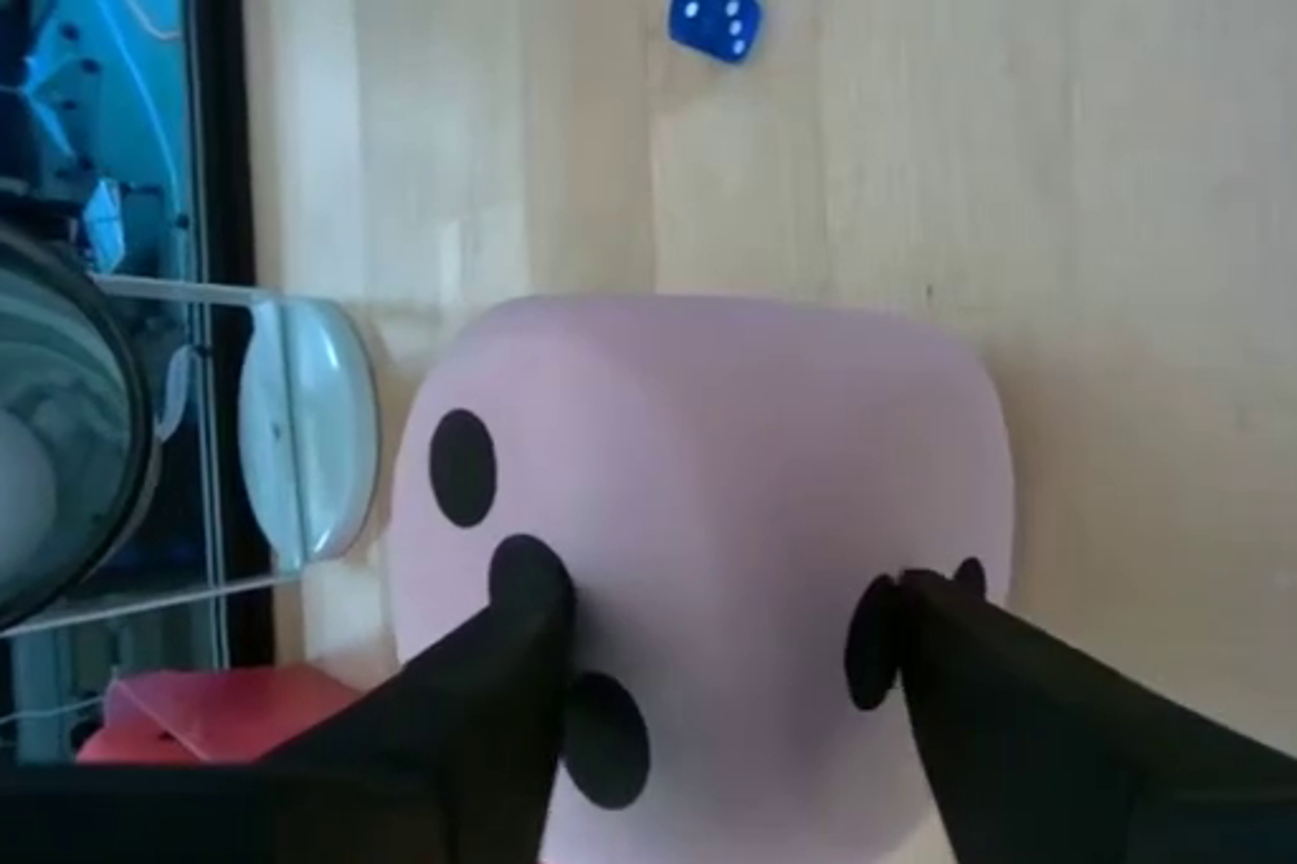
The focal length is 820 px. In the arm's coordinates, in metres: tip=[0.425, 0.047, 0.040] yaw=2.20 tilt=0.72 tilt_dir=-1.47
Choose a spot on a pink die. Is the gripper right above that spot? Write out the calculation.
Pink die: at (705, 558)
Going straight down, the gripper lands at: (723, 607)
Offset right in the image: about 0.010 m (measured parallel to the ground, though from here the point appears left of the landing spot)
Offset up in the image: about 0.009 m
Image right, in the arm's axes = (cos(yaw), sin(yaw)) = (cos(2.20), sin(2.20)) = (-0.589, 0.808)
Image up, in the arm's axes = (-sin(yaw), cos(yaw)) = (-0.808, -0.589)
Move = offset right * image right + offset up * image up = 0.010 * (-0.589, 0.808) + 0.009 * (-0.808, -0.589) = (-0.013, 0.003) m
Target = tip + move = (0.425, 0.047) + (-0.013, 0.003) = (0.412, 0.050) m
Length of the move = sqrt((-0.013)^2 + 0.003^2) = 0.013 m
Lined up (within 0.02 m)? 0.013 < 0.02, so yes
